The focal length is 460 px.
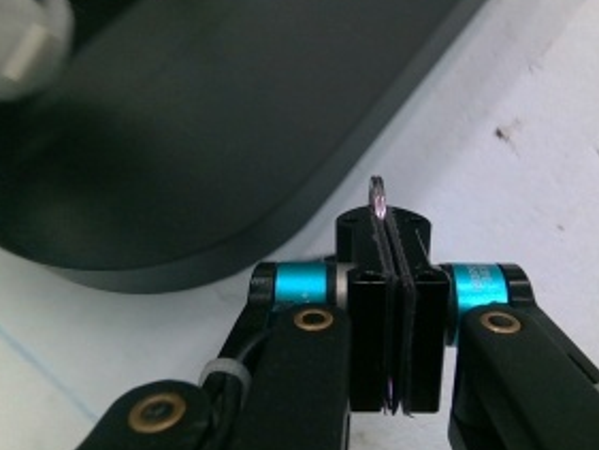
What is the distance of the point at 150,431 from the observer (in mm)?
55

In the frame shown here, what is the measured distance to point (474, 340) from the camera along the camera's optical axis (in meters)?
0.067

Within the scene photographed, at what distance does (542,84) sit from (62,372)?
0.698 feet

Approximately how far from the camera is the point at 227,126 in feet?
0.624

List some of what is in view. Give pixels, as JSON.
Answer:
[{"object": "small metal clasp", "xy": [378, 195]}]

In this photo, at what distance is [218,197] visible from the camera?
0.583ft

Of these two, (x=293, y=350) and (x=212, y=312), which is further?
(x=212, y=312)

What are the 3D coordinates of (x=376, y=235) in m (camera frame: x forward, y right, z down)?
(0.100, 0.017, 0.002)

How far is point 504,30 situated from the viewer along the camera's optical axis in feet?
0.660

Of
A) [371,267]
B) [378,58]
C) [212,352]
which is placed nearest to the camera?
[371,267]

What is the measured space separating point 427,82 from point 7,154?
172 mm

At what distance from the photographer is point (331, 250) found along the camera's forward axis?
0.166 metres

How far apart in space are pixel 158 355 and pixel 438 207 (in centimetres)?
11.1

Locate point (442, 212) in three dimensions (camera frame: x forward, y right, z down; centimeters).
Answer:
(16.9, 5.3, -0.5)

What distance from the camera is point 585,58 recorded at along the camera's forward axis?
192mm

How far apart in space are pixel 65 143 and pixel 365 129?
0.395 ft

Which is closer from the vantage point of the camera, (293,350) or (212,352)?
(293,350)

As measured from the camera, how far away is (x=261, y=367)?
63mm
